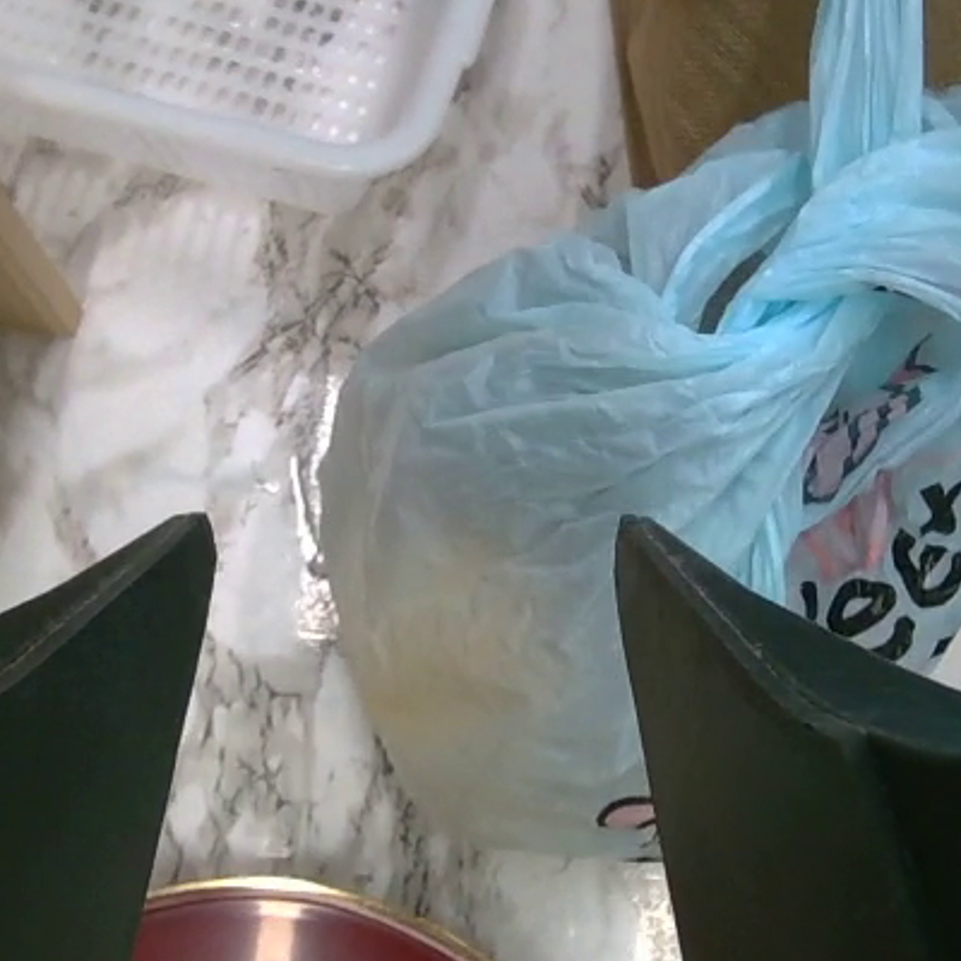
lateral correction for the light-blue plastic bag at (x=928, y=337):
Right
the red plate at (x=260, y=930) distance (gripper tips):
268mm
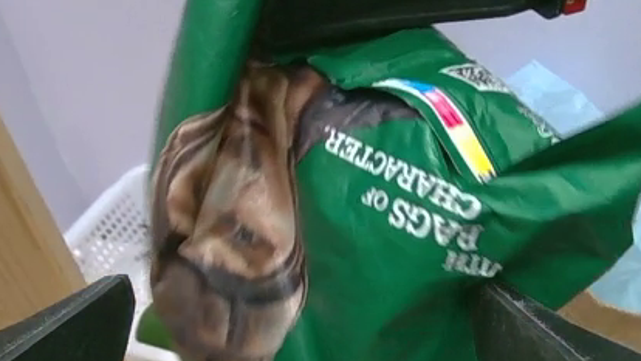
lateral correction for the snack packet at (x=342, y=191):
Right
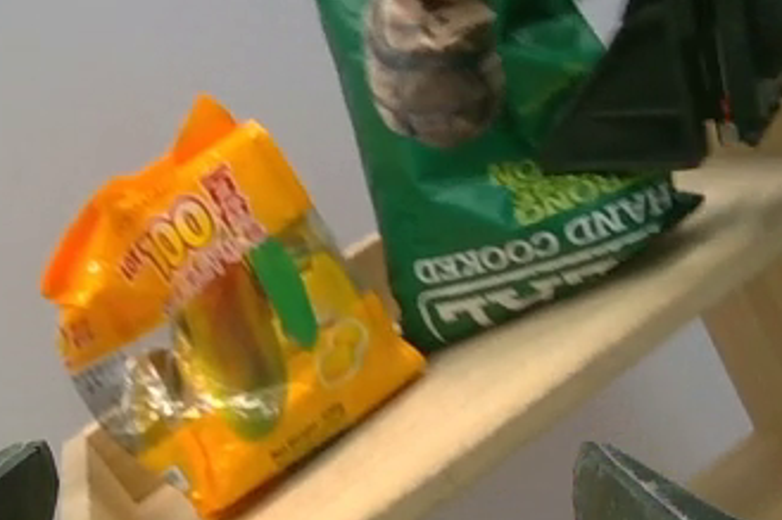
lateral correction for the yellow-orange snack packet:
Left
